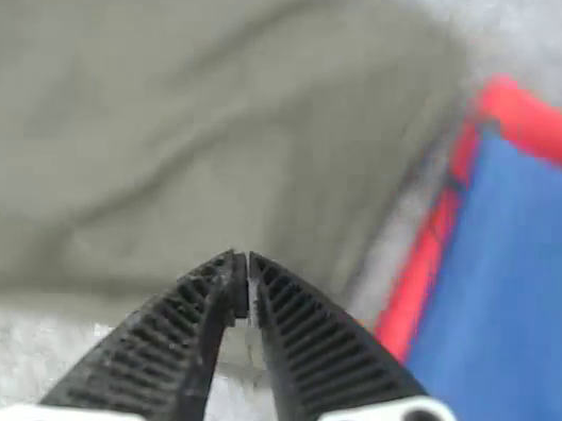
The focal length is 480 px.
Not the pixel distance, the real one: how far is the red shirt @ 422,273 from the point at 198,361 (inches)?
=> Roughly 4.3 inches.
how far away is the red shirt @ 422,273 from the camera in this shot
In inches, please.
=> Roughly 7.2 inches.
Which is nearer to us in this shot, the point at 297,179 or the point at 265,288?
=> The point at 265,288.
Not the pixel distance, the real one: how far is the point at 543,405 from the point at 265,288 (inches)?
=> Roughly 4.7 inches.
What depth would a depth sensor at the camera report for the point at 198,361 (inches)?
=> Roughly 3.8 inches.
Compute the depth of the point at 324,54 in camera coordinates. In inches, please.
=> Roughly 6.9 inches.
